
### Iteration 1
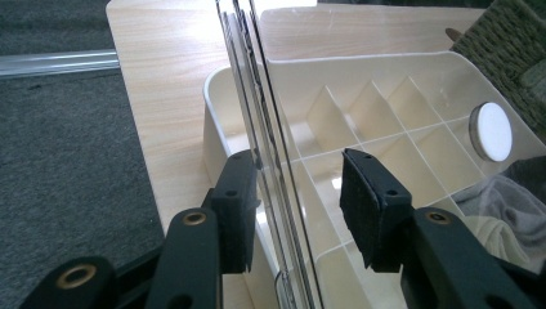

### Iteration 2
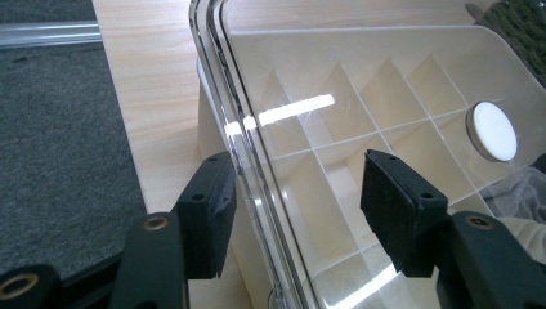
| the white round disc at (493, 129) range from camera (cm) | 15 |
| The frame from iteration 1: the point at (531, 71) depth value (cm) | 32 |
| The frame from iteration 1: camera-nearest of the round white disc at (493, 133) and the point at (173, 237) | point at (173, 237) |
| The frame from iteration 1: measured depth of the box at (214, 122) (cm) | 16 |
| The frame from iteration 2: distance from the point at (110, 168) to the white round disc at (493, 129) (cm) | 86 |
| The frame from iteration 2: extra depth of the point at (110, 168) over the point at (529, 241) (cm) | 63 |
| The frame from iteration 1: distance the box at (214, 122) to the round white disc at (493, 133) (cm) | 15 |
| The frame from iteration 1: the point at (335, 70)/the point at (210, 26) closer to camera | point at (335, 70) |
